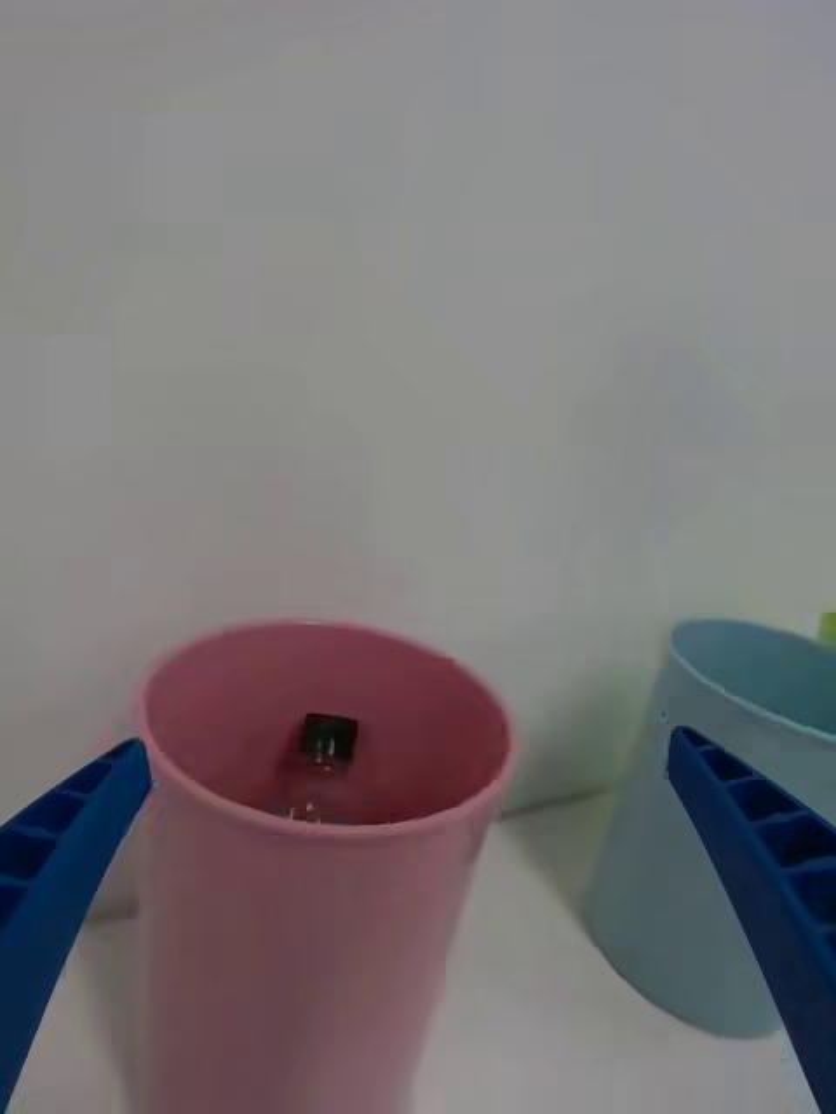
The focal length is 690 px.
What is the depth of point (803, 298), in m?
0.504
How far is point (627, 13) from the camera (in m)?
0.375
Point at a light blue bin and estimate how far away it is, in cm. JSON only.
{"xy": [653, 899], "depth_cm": 43.5}
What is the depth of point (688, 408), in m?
0.498
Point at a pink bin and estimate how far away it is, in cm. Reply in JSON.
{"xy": [256, 961], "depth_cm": 25.4}
